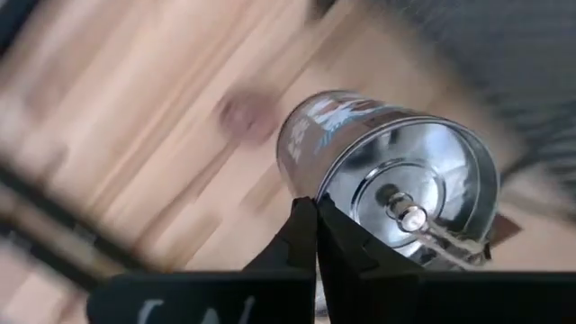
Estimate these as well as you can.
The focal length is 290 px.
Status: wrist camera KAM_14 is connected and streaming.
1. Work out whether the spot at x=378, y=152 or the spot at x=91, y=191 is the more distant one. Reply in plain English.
Of the pair the spot at x=378, y=152 and the spot at x=91, y=191, the one farther out is the spot at x=91, y=191.
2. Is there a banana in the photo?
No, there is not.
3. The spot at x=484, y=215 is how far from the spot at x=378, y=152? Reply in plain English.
The 3D distance between the spot at x=378, y=152 and the spot at x=484, y=215 comes to 6.7 cm.
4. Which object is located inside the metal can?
A shiny metallic object with a rounded end is inside the can.
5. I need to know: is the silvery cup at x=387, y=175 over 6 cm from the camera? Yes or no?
yes
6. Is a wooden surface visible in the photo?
Yes, a light wooden surface is visible.
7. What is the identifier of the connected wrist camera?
KAM_14
